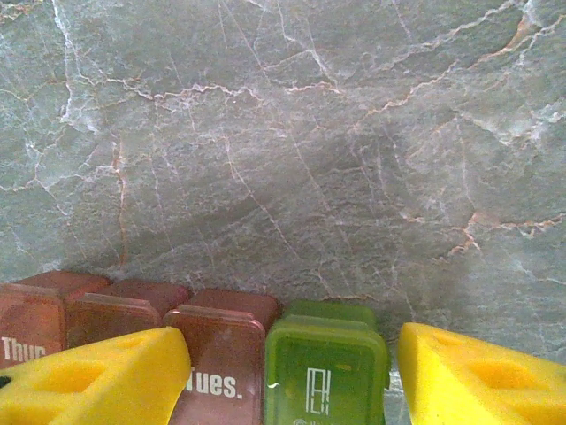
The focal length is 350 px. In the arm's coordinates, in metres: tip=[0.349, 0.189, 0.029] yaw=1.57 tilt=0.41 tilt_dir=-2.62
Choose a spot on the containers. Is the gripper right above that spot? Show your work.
Containers: pixel (220, 353)
Spot straight below the gripper: (287, 339)
Gap right in the picture ≈ -0.017 m
Gap up in the picture ≈ -0.003 m
Picture right, in the arm's axes = (cos(yaw), sin(yaw)) = (cos(1.57), sin(1.57)) = (0.001, 1.000)
Picture up, in the arm's axes = (-sin(yaw), cos(yaw)) = (-1.000, 0.001)
Move = gap right × picture right + gap up × picture up = -0.017 × (0.001, 1.000) + (-0.003) × (-1.000, 0.001) = (0.003, -0.017) m
Target = tip + move = (0.349, 0.189) + (0.003, -0.017) = (0.352, 0.172) m
Length of the move = √(0.003² + (-0.017)²) = 0.017 m
Lined up (within 0.02 m)? 0.017 < 0.02, so yes
